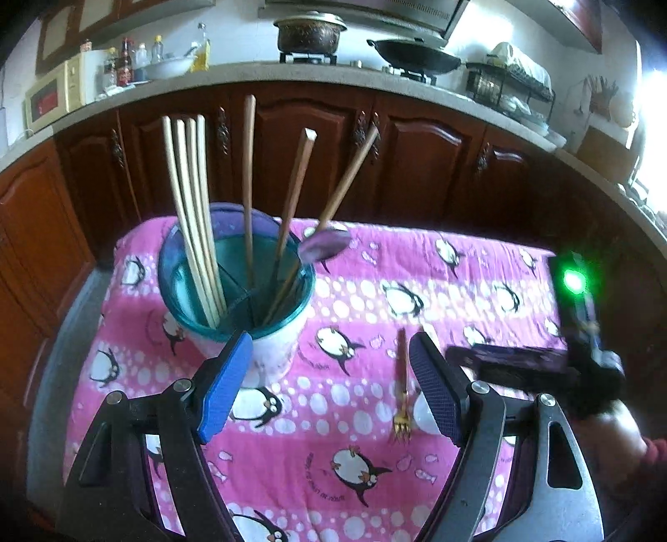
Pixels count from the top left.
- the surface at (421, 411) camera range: 21.8 cm.
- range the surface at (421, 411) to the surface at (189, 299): 23.9 cm.
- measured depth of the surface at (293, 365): 25.4 cm.
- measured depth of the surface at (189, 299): 19.1 cm.
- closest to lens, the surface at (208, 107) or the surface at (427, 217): The surface at (208, 107).
